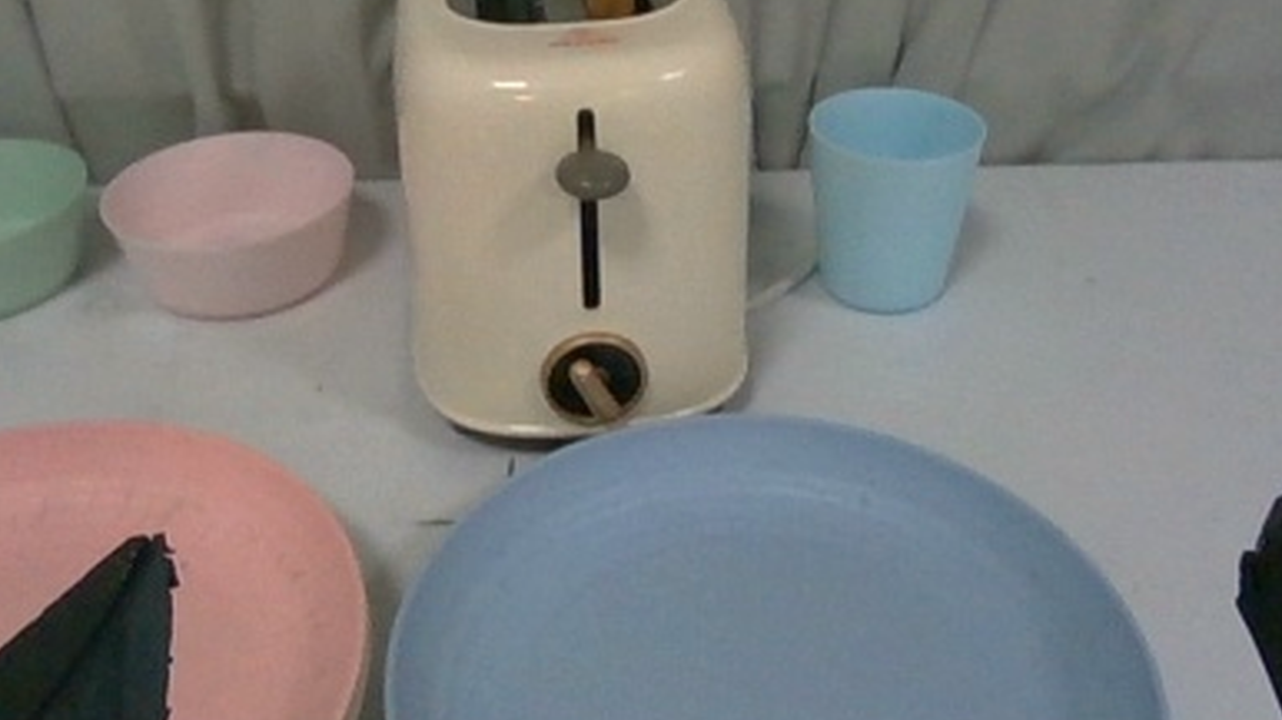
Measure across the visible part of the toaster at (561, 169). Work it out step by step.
True size ≈ 12.6 cm
Edges: (403, 169), (748, 169)
Size in pixels = 748 - 403 = 345 px
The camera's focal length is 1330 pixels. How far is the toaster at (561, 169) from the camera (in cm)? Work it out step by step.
Depth = focal length * true size / size in pixels = 1330 * 12.6 / 345 = 48.6 cm
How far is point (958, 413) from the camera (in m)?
0.539
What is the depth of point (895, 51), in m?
0.652
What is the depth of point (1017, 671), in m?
0.411
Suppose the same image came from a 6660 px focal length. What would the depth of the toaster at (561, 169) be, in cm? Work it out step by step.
Depth = focal length * true size / size in pixels = 6660 * 12.6 / 345 = 243.2 cm
